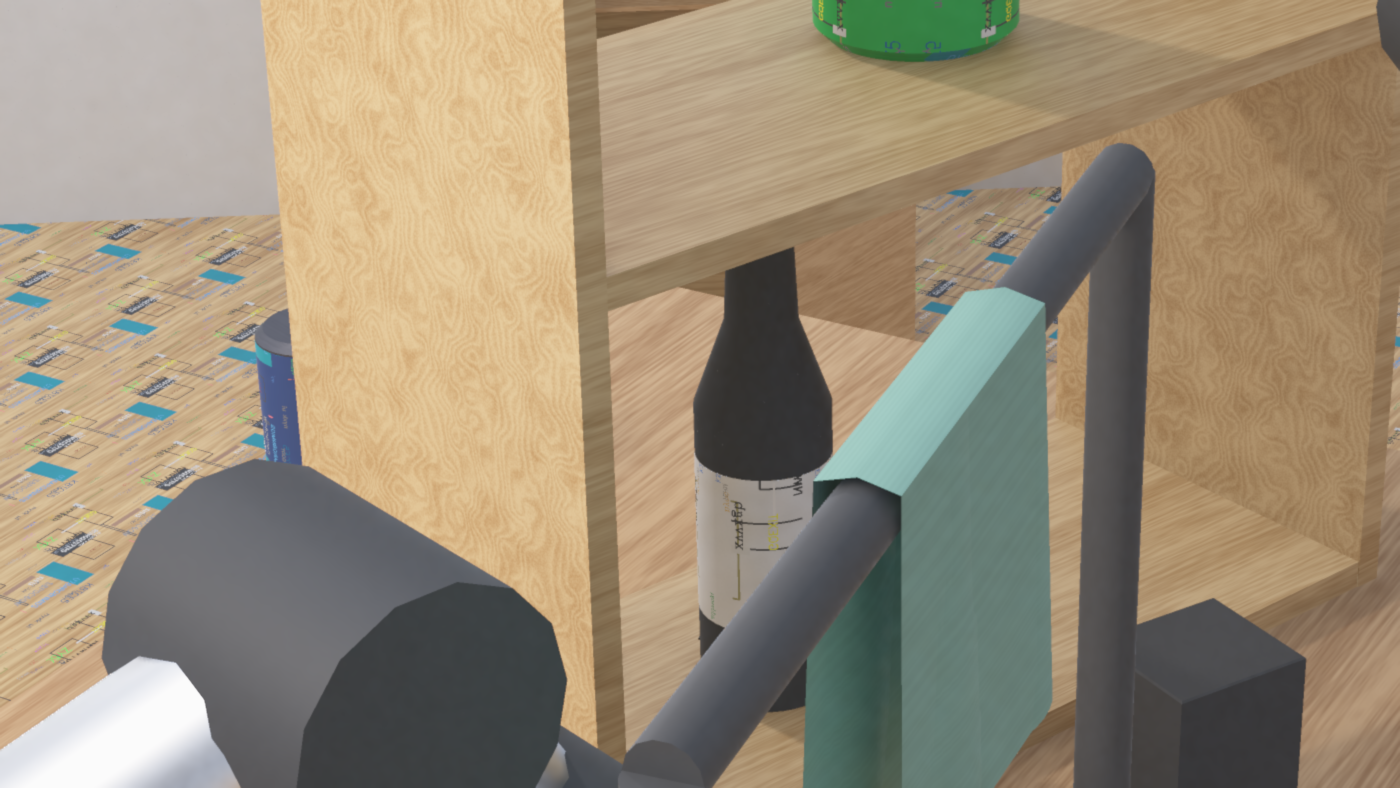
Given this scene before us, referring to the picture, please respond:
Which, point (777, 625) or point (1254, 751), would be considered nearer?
point (777, 625)

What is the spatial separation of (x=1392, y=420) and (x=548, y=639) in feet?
8.459

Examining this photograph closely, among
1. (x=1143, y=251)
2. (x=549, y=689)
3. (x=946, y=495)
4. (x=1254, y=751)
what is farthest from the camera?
(x=1254, y=751)

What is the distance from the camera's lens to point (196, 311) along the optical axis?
12.387 ft

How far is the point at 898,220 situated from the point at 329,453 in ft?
7.138

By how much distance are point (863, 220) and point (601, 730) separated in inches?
8.65

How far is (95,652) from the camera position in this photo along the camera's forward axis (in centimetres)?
148.3

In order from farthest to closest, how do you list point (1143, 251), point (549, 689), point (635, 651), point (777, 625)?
point (635, 651)
point (1143, 251)
point (549, 689)
point (777, 625)

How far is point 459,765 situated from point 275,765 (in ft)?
0.206

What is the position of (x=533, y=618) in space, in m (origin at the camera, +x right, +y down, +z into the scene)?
(-0.052, 0.070, 0.982)

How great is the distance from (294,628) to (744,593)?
17.41 inches

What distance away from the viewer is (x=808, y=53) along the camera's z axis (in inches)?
52.93

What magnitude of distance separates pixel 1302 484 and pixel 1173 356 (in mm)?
94

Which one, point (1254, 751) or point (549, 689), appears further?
point (1254, 751)

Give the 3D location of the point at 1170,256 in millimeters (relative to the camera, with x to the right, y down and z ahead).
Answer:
(229, -67, 1543)

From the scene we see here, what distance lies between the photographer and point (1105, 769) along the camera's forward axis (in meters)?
1.166

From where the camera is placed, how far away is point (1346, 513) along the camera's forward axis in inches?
59.05

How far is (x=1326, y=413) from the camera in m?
1.491

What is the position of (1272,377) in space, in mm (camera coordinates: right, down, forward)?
(273, -8, 1512)

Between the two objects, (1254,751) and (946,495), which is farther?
(1254,751)

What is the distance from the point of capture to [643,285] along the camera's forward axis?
1.153 m

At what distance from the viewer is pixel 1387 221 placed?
1.426 meters

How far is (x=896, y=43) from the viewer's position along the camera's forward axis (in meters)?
1.323
